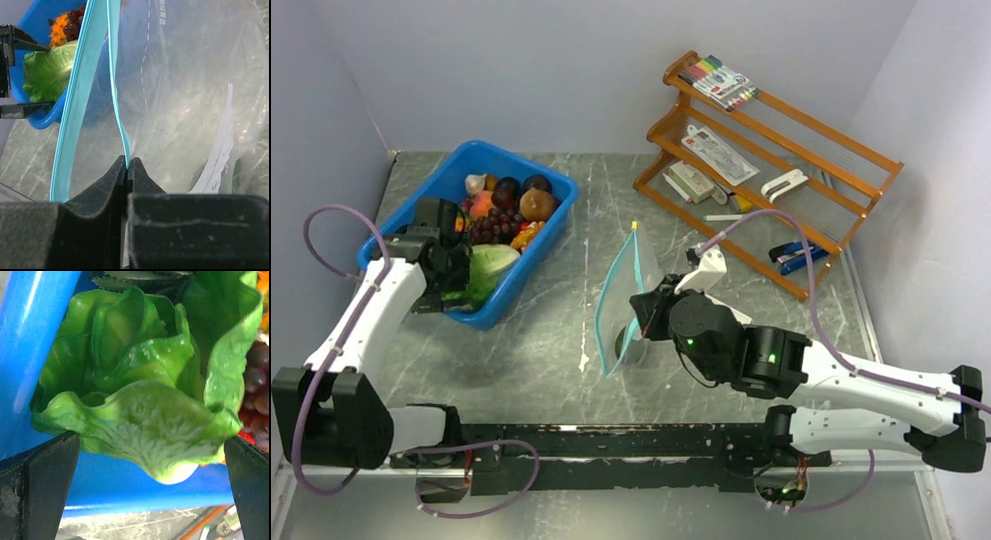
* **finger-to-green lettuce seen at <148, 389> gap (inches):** 1.8
